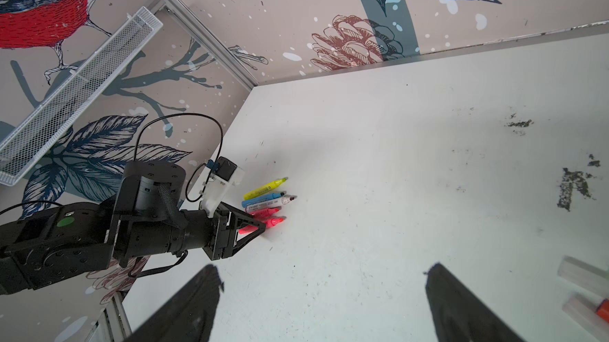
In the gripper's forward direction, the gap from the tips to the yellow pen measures 0.354 m.
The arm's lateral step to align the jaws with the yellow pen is 0.111 m left.
